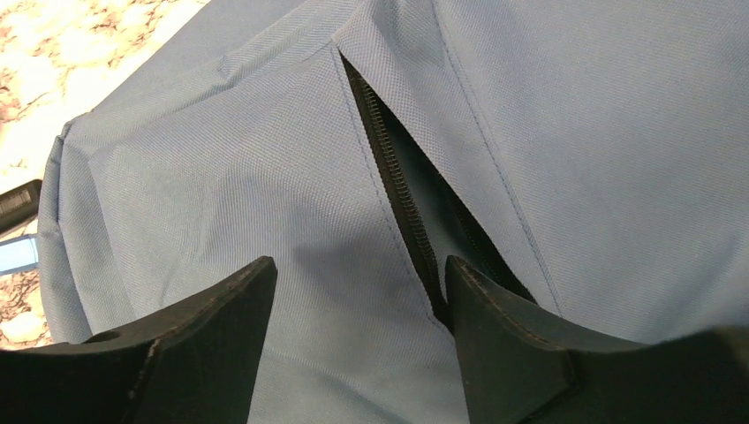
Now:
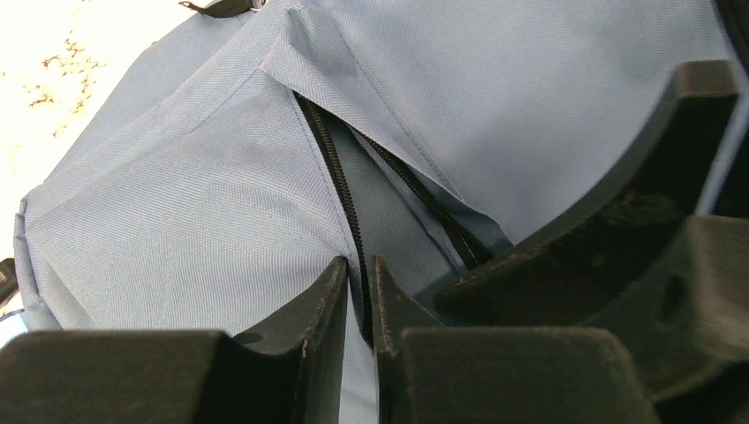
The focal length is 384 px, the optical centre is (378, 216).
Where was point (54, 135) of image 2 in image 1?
[109, 64]
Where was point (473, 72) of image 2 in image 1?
[580, 87]
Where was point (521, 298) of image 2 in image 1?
moved
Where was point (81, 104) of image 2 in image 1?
[142, 37]
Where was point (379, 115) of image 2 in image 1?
[457, 113]
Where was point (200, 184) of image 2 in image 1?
[235, 147]
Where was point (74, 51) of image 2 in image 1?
out of view
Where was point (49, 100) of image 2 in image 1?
[113, 26]
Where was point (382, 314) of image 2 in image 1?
on the gripper
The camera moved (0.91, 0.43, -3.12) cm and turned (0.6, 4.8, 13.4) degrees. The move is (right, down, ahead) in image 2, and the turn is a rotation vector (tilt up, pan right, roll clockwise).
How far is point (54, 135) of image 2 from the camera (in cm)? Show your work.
Same point in image 1: (109, 64)
Lens distortion: small
Without the rotation = (109, 64) rotated by (-0.6, -4.8, -13.4) degrees = (29, 133)
Disparity in x = 29 - 54 = -25 px
Pixels from centre = 29 - 378 = -349 px
Depth = (focal length * move right - pixels from centre * move ahead) / disparity = (384 * 0.91 - (-349) * (-3.12)) / (-25) = (349.44 - 1088.88) / (-25) = -739.44 / (-25) = 29.6 cm
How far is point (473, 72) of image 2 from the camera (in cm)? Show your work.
Same point in image 1: (580, 87)
Lens distortion: small
Without the rotation = (580, 87) rotated by (-0.6, -4.8, -13.4) degrees = (507, 58)
Disparity in x = 507 - 473 = 34 px
Pixels from centre = 507 - 378 = 129 px
Depth = (focal length * move right - pixels from centre * move ahead) / disparity = (384 * 0.91 - 129 * (-3.12)) / 34 = (349.44 - (-402.48)) / 34 = 751.92 / 34 = 22.1 cm
